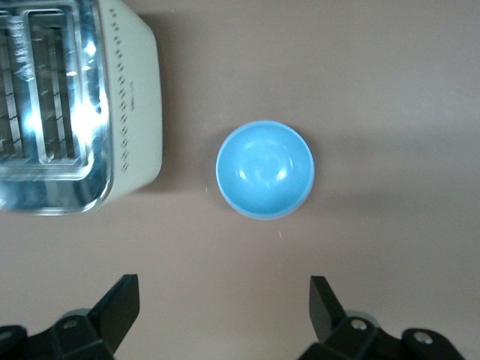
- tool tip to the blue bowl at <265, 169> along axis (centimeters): 27.7
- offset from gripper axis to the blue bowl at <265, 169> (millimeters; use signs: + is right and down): 45, -59
